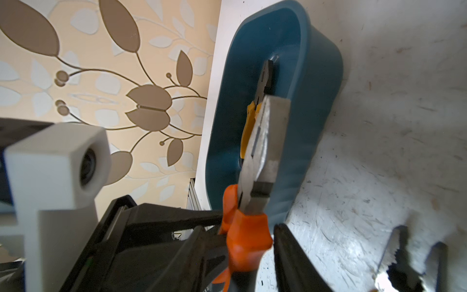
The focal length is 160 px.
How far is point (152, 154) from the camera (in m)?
0.632
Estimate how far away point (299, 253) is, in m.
0.066
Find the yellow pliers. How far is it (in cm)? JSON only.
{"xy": [265, 80], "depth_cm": 23.0}
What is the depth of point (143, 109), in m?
0.577
